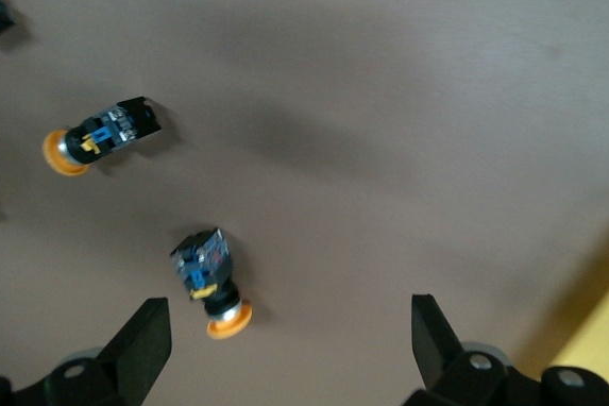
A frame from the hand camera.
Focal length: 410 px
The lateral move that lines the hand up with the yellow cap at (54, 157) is 0.19 meters to the left.
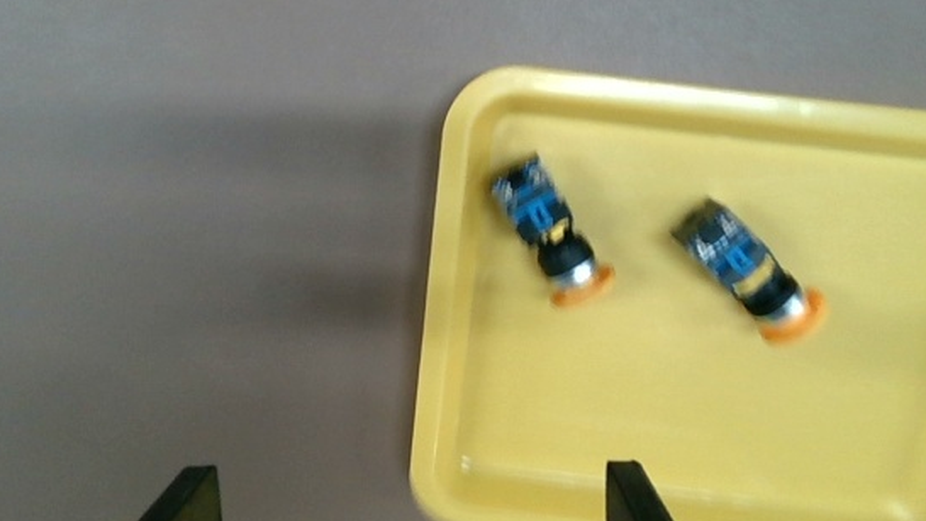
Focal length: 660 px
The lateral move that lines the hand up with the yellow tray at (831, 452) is 0.23 meters to the right.
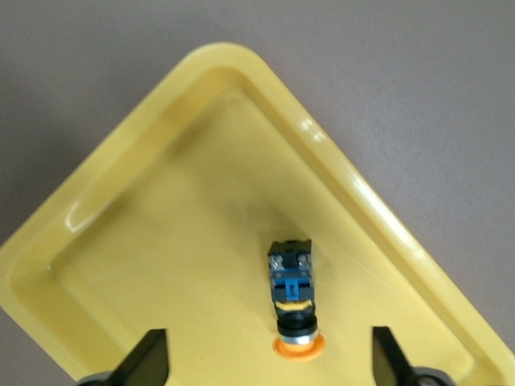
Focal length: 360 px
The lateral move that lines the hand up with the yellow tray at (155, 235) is 0.09 meters to the left.
